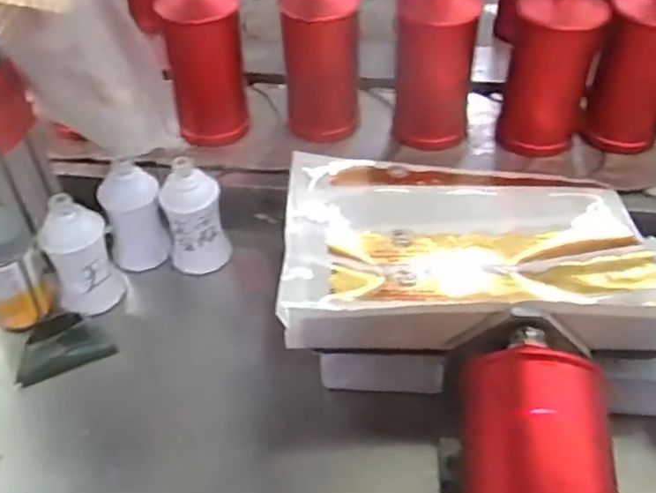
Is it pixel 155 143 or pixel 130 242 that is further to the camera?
pixel 130 242

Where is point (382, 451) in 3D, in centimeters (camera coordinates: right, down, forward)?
(4.2, 15.9, 53.4)

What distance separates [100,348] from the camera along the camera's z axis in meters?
0.615

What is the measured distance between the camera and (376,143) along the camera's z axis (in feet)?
2.589

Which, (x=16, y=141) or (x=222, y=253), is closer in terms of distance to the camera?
(x=16, y=141)

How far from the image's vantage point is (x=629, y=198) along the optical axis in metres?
0.727

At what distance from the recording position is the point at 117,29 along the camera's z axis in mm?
507

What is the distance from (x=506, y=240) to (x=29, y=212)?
0.449 metres

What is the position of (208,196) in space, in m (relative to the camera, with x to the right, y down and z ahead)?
(-0.113, -0.048, 0.626)

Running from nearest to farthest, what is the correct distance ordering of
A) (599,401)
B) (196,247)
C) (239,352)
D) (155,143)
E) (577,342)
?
(599,401), (577,342), (155,143), (196,247), (239,352)

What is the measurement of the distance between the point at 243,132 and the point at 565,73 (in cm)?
37.6

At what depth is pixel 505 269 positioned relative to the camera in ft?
1.898

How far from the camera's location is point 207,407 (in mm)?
714

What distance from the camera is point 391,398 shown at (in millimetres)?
544

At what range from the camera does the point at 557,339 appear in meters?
0.449

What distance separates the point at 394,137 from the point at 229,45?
216 millimetres

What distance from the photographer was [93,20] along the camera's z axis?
0.497 m

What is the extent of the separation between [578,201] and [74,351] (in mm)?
492

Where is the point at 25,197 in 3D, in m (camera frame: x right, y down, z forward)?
(-0.285, -0.046, 0.624)

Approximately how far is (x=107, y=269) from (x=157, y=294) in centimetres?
7.6

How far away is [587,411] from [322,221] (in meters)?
0.285

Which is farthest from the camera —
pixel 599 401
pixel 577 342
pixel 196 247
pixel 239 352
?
pixel 239 352

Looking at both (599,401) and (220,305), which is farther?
(220,305)
